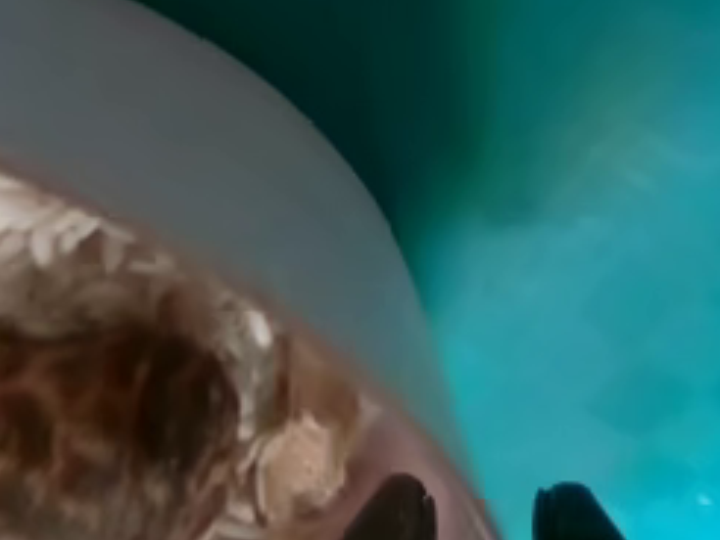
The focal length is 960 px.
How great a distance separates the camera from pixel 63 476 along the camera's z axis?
0.312 ft

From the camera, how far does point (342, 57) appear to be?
0.327 ft

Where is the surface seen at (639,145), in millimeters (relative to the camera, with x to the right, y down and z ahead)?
(31, -14, 104)

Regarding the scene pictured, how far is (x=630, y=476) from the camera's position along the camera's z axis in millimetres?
138

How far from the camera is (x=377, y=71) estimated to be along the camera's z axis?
10.1 cm

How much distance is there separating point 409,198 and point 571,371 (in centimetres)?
3.5

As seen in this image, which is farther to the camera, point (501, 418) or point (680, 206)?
point (501, 418)

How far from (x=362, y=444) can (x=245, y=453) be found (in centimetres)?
1.3

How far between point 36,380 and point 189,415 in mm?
15

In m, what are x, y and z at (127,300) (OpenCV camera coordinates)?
(-0.023, 0.003, 0.101)

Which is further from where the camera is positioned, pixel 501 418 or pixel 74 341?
pixel 501 418

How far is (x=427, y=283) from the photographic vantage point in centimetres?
11.8

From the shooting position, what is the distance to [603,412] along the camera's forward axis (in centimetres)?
13.0

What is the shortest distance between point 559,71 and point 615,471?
65 millimetres

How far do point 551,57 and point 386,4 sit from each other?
18 mm

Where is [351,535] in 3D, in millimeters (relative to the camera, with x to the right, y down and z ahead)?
(0, 22, 82)

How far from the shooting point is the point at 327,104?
0.103m

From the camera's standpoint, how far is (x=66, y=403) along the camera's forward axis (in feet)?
0.317

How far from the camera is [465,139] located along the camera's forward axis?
0.105m
